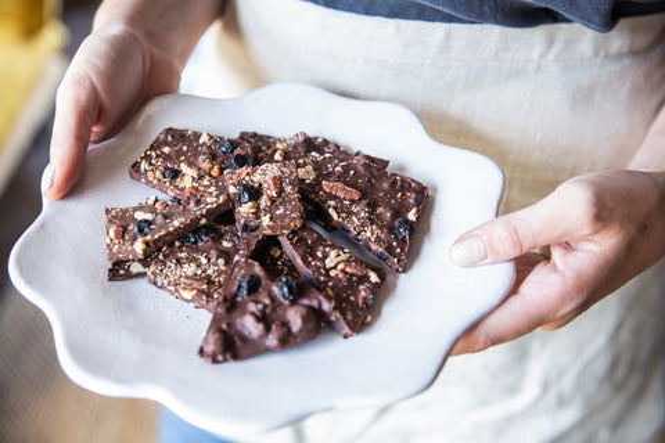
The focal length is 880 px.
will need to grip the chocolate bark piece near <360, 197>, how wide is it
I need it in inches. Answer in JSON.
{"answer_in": 1.5}
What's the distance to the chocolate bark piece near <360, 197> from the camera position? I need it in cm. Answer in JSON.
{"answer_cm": 41.5}
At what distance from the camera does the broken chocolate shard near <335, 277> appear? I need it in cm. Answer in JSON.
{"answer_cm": 39.1}
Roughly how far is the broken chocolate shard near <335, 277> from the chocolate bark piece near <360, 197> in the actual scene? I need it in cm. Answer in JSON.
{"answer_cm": 4.5}
